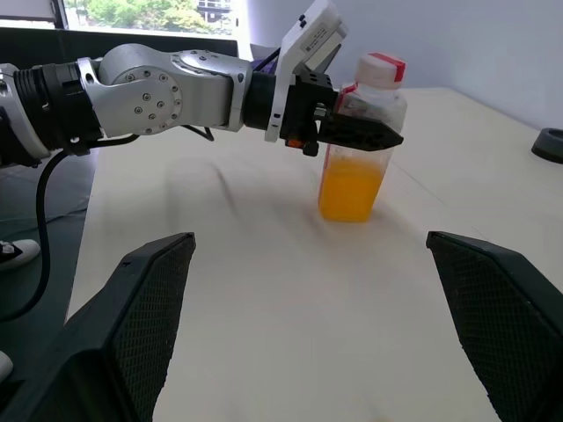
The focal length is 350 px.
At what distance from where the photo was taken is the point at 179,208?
37.2 cm

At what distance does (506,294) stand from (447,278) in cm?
2.4

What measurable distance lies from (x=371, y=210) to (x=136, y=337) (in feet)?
1.166

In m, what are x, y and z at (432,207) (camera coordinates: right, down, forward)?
(0.185, -0.003, 0.414)

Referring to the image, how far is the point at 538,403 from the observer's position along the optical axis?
62mm

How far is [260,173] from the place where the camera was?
441 millimetres

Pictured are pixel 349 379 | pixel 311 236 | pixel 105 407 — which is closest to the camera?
pixel 105 407

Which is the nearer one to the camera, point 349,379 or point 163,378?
point 163,378

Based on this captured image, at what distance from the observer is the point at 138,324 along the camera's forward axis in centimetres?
6.6

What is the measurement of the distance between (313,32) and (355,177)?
13.0 cm

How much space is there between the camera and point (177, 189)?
1.306 feet

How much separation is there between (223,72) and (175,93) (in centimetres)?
4.1

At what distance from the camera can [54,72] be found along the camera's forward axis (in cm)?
25.1

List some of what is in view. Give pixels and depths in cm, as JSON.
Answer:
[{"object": "bottle", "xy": [352, 187], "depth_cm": 33.3}]

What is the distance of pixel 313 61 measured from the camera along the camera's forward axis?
0.276 meters

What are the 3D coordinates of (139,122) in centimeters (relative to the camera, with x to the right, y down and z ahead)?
(-10.9, -6.9, 27.2)

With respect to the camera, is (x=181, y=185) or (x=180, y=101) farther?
(x=181, y=185)

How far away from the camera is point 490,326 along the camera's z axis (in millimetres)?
75
